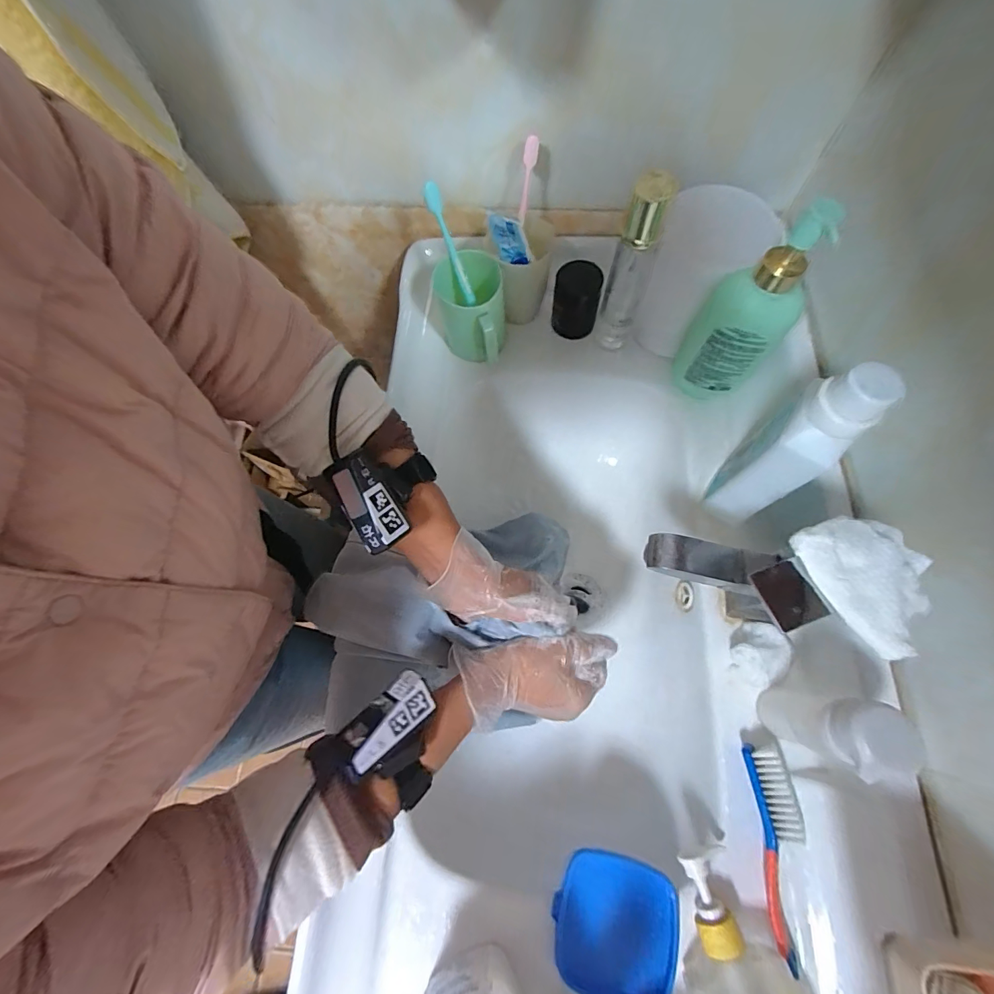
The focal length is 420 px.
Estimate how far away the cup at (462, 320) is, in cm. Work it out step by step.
Edges: (463, 247), (473, 362)
Real span parallel to the image plane ≈ 13.7 cm
Span in the image = √((473 - 463)² + (362 - 247)²) = 115 px
Distance from the camera = focal length × real span / span in the image = 420 × 13.7 / 115 = 50.0 cm
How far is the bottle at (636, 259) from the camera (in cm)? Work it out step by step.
Edges: (660, 171), (605, 348)
Real span parallel to the image plane ≈ 19.6 cm
Span in the image = √((660 - 605)² + (348 - 171)²) = 185 px
Distance from the camera = focal length × real span / span in the image = 420 × 19.6 / 185 = 44.5 cm
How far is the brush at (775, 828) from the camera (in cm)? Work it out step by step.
Edges: (764, 746), (801, 976)
Real span parallel to the image plane ≈ 19.0 cm
Span in the image = √((801 - 764)² + (976 - 746)²) = 233 px
Distance from the camera = focal length × real span / span in the image = 420 × 19.0 / 233 = 34.2 cm
